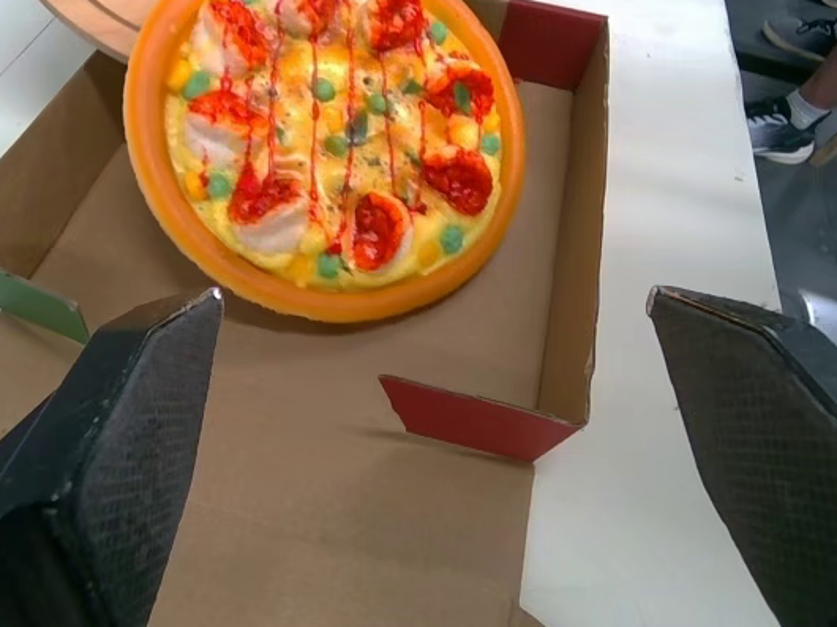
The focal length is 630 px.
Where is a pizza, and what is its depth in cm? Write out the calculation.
Position in the image: (334, 120)
Edge pixels: (165, 124), (499, 124)
Size in pixels = 499 − 165 = 334 px
Actual size ≈ 13.9 cm
Distance from the camera = focal length × actual size ÷ size in pixels = 630 × 13.9 ÷ 334 = 26.2 cm
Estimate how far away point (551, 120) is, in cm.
32.6
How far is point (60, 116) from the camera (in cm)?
26.0
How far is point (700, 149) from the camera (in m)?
0.324
